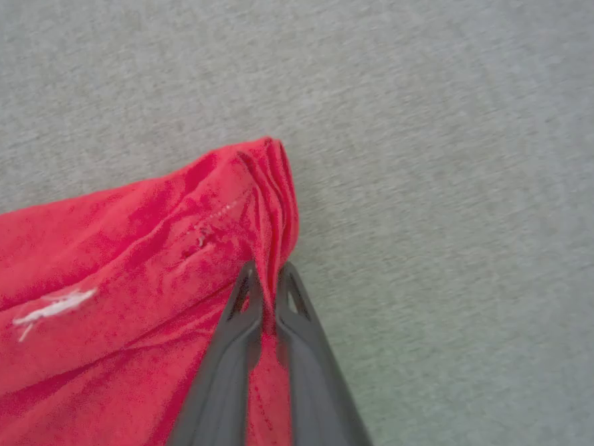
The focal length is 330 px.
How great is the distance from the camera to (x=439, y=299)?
120 mm

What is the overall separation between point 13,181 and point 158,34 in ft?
0.264

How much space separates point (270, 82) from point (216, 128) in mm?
28

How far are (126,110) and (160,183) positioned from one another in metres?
0.037

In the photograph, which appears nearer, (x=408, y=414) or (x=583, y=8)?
(x=408, y=414)

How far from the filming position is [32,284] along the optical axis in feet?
0.328

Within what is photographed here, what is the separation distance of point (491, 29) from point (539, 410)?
0.485 feet

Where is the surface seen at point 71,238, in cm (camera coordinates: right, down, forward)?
(-7.7, 0.5, 10.6)

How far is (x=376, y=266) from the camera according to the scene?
0.119 metres

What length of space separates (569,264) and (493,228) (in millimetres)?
31

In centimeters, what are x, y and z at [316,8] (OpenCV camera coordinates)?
(0.8, -8.8, 13.5)

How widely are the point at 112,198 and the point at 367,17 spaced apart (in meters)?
0.122

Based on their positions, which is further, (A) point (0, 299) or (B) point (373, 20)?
(B) point (373, 20)

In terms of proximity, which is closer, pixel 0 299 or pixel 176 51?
pixel 0 299

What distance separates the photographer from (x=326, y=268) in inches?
4.64

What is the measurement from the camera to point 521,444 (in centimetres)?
12.1

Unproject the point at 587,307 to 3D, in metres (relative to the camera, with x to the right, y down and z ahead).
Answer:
(0.106, 0.031, 0.125)

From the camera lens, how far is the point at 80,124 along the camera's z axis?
119 mm

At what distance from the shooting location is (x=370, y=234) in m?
0.121

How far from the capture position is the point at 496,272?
0.123 m

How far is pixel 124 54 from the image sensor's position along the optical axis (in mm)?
126
